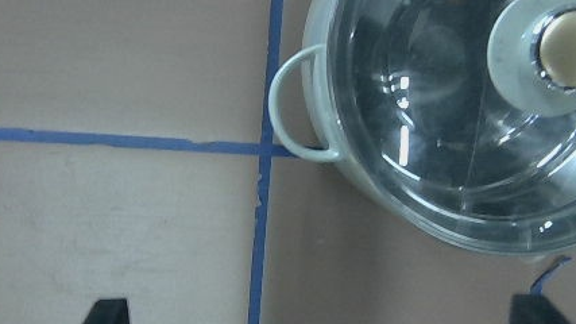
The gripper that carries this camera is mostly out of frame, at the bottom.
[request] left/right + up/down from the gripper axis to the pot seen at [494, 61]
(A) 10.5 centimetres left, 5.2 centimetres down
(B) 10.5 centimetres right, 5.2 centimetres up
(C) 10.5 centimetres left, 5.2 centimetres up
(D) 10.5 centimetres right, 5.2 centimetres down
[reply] B
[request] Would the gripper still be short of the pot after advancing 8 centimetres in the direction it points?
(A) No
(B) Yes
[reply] B
